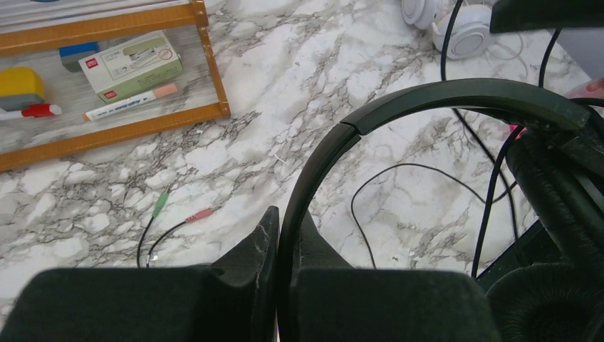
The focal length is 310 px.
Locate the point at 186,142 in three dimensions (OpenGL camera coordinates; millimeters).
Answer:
(-167, 46, -432)

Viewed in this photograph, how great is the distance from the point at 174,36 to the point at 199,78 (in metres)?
0.079

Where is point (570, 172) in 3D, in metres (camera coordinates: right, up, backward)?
(0.095, 0.001, -0.109)

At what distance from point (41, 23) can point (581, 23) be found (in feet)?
1.377

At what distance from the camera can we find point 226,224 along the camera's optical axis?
0.412 metres

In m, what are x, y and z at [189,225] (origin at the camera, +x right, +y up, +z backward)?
(-0.151, -0.067, -0.405)

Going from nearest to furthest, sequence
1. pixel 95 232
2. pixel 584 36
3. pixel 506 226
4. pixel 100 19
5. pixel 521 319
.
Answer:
1. pixel 521 319
2. pixel 100 19
3. pixel 95 232
4. pixel 506 226
5. pixel 584 36

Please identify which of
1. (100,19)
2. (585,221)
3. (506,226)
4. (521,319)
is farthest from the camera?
(506,226)

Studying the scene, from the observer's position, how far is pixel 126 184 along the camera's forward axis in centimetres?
40.7

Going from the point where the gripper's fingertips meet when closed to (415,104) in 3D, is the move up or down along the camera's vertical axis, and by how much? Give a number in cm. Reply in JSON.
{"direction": "up", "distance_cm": 4.0}

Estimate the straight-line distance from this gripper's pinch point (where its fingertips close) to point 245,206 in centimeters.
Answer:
28.3

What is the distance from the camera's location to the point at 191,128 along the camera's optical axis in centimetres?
43.8

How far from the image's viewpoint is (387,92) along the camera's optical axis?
49.8cm

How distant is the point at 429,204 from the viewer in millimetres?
460

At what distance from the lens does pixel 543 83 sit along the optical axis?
1.797ft

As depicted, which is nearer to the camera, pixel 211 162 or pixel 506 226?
pixel 211 162

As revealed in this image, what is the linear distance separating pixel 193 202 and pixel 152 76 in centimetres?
17.5

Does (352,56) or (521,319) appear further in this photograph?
(352,56)

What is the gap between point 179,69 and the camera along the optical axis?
0.422 metres

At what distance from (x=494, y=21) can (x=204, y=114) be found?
35.1cm

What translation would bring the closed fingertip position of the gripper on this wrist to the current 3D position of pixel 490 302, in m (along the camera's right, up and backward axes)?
(0.105, -0.048, -0.011)

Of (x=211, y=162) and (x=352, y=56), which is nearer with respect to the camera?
(x=211, y=162)

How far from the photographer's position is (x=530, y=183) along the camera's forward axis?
0.120 m

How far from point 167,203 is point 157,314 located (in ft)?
1.356

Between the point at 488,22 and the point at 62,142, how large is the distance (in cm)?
62.6

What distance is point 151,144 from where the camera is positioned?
1.391ft

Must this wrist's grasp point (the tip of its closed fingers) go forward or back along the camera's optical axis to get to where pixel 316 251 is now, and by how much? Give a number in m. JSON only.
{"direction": "back", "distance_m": 0.061}
